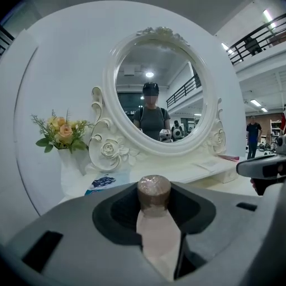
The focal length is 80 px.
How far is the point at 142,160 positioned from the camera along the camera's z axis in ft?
1.031

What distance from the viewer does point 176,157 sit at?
324mm

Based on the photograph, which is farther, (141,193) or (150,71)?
(150,71)

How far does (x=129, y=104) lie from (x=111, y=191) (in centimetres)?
493.0

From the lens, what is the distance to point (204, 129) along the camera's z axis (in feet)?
1.061

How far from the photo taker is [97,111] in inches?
10.79

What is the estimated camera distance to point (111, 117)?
27.5 cm

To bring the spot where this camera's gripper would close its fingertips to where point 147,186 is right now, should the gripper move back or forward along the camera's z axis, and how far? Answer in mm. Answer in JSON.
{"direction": "back", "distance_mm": 34}

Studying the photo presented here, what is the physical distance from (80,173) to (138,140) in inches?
10.26

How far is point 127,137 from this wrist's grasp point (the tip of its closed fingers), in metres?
0.206

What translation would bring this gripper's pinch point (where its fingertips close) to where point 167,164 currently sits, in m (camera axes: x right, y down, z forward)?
(0.079, 0.038, 0.217)

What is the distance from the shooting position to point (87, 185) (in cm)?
22.0

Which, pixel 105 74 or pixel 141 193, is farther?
pixel 105 74

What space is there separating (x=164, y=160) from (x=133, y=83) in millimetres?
5284

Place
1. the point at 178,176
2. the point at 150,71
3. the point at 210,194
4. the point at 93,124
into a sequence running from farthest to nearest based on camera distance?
the point at 150,71, the point at 93,124, the point at 178,176, the point at 210,194

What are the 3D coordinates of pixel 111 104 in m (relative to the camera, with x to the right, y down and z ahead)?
(-0.110, -0.130, 0.269)

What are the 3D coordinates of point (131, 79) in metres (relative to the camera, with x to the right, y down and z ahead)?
(-0.727, -3.649, 4.184)

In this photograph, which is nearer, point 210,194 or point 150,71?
point 210,194

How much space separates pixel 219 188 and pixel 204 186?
68 millimetres

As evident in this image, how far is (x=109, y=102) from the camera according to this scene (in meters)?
0.267

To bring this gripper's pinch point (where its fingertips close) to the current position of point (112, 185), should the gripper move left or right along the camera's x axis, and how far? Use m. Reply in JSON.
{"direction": "left", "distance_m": 0.104}

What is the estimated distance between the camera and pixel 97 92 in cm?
26.0

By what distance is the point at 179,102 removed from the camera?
3958 mm

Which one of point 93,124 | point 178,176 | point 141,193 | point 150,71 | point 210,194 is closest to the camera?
point 210,194

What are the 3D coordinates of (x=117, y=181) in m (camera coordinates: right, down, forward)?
(-0.077, 0.114, 0.238)

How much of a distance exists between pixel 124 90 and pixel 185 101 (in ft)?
11.163

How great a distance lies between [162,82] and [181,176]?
526.4 cm
